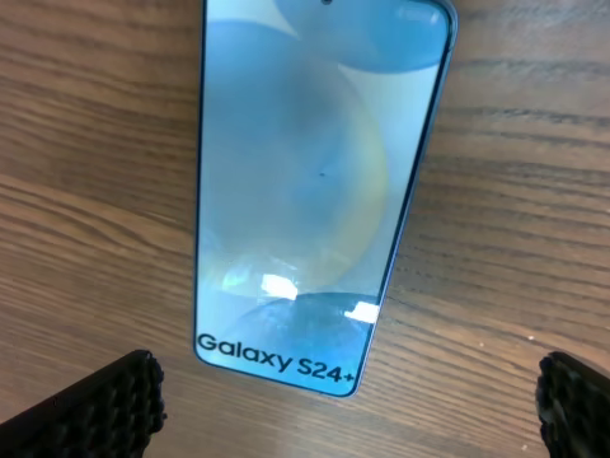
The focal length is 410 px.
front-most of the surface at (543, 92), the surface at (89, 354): surface at (543, 92)
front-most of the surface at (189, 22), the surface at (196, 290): surface at (189, 22)
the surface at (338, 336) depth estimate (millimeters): 159
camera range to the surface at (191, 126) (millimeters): 150
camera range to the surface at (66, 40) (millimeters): 146
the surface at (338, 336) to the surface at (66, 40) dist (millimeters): 142
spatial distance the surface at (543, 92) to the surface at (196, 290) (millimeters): 140
